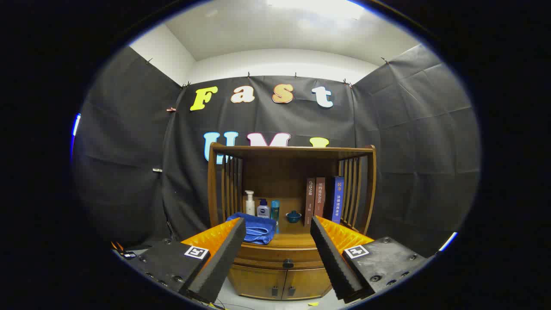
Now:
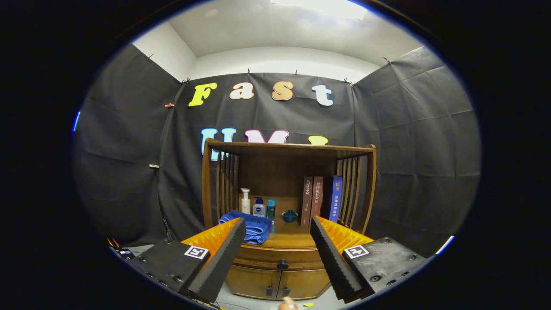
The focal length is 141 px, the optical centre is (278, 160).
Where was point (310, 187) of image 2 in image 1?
[312, 187]
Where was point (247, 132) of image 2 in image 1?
[249, 136]
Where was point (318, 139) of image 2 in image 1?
[319, 140]
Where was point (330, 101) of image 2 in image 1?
[330, 103]
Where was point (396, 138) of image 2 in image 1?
[396, 138]
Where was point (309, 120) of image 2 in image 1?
[310, 122]
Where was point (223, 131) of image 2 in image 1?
[225, 134]
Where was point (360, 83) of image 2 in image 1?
[358, 84]
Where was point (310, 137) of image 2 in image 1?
[311, 139]
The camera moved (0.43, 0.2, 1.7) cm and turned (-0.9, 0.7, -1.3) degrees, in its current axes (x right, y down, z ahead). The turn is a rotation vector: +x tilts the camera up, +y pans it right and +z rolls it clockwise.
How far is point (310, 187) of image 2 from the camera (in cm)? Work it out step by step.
Match in image 1: (312, 187)
Lens distortion: small
Corrected for the turn = (312, 187) rotated by (0.9, -0.7, 1.3) degrees = (309, 185)
Disparity in y = 185 - 187 = -2 px, too small to triangulate
Depth ≈ 56.6 cm
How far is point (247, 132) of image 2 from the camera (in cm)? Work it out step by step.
Match in image 1: (249, 136)
Lens distortion: small
Corrected for the turn = (249, 136) rotated by (0.9, -0.7, 1.3) degrees = (248, 133)
Disparity in x = 248 - 247 = 1 px, too small to triangulate
Depth ≈ 106.5 cm
